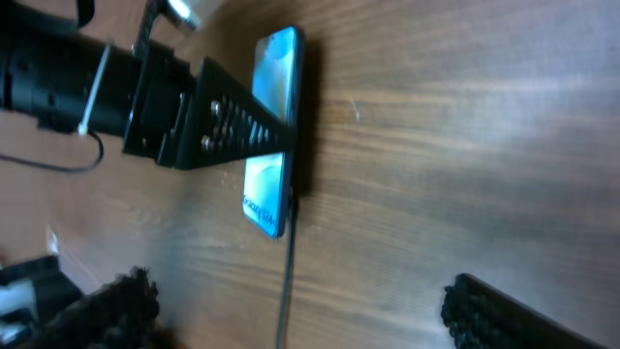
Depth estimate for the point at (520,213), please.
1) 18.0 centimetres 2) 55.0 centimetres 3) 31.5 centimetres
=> 1
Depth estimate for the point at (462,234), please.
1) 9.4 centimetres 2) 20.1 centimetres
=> 2
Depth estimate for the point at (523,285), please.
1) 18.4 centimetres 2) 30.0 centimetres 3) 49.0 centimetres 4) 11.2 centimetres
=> 1
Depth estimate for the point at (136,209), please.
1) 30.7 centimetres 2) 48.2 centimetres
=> 2
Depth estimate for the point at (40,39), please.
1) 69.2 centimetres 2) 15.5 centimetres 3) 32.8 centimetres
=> 2
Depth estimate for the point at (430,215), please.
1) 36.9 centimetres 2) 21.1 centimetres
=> 2
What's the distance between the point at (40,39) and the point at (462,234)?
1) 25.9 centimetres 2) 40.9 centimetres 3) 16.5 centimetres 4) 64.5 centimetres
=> 1
